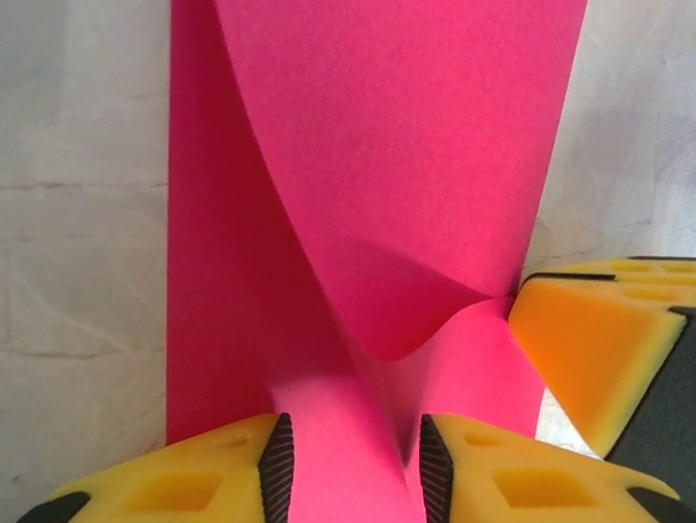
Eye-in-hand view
Q: is the camera less than 0.04 metres away from the sheet at 384,136
Answer yes or no. Write "not visible" for anything that's not in the picture.
A: no
Q: How far is the point at 687,4 from me, looking through this camera? (in metres) Round it.
A: 0.15
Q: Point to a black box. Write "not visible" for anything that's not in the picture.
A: not visible
